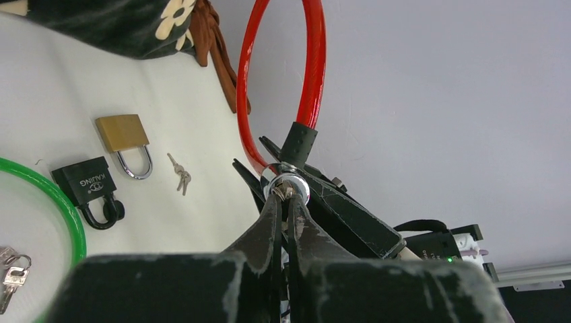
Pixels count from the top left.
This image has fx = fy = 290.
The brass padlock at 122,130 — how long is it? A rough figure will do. 99 mm
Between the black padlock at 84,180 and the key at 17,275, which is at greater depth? the black padlock
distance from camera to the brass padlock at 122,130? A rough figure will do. 421 mm
